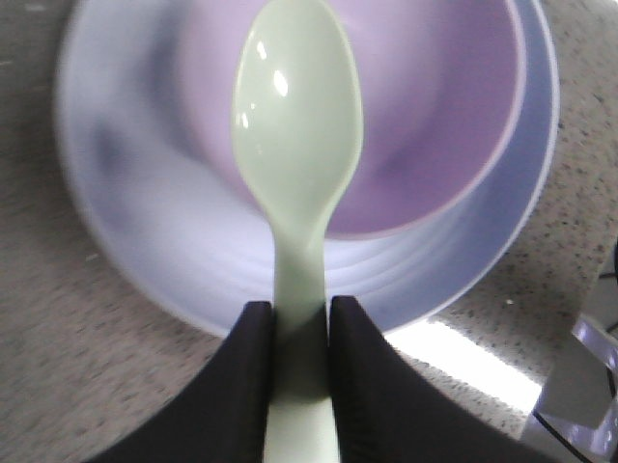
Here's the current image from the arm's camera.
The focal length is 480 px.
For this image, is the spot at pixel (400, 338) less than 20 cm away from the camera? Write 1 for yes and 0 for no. 0
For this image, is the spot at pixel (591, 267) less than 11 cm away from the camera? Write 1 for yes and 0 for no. 0
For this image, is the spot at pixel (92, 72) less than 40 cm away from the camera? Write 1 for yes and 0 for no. 1
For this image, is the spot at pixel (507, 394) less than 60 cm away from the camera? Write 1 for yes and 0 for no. 1
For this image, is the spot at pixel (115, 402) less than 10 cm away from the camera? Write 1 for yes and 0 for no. 0
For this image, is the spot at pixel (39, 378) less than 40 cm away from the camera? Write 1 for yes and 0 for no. 1
